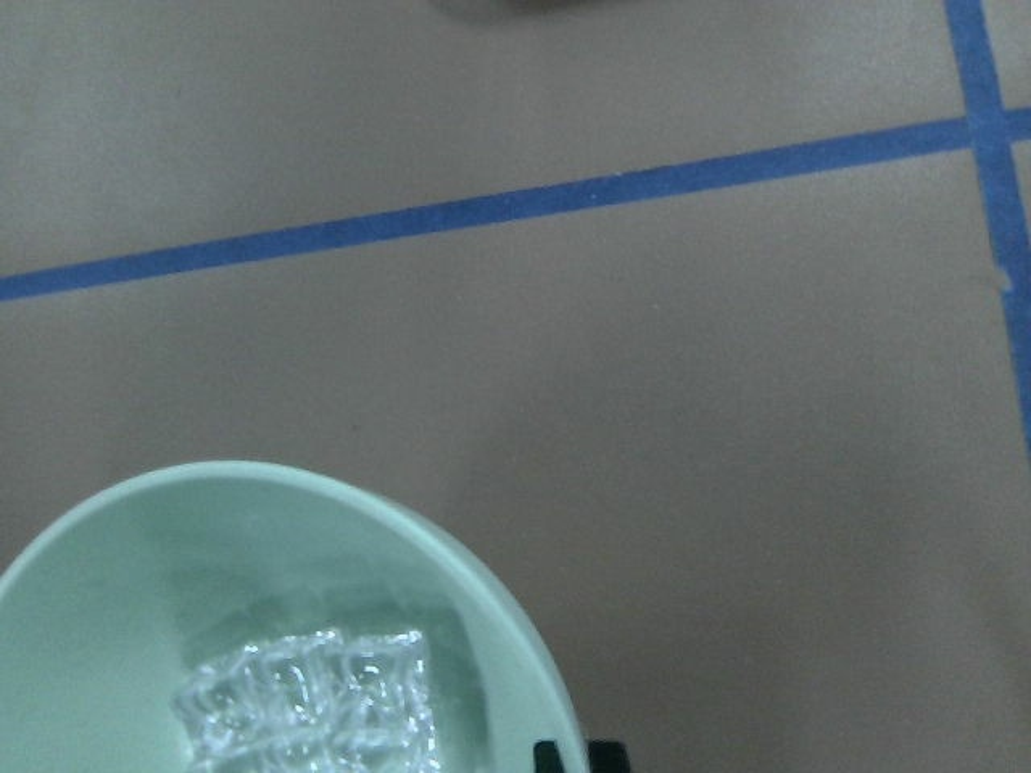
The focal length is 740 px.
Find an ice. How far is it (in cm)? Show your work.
Position in the image: (339, 709)
Opposite edges: (173, 701), (427, 701)
Span in pixels = 427 - 173 = 254 px
Actual span ≈ 6.9 cm
Distance from the camera = focal length * actual span / span in pixels = 740 * 6.9 / 254 = 20.1 cm
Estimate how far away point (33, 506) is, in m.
0.310
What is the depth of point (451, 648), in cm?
20.9
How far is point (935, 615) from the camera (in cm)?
22.1
